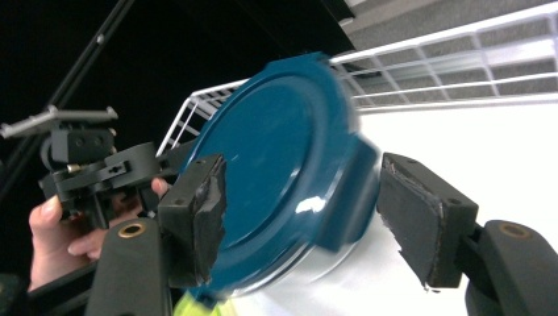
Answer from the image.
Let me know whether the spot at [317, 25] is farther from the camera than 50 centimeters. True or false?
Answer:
true
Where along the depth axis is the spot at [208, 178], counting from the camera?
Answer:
8.5 centimeters
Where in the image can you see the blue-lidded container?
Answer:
[283, 171]
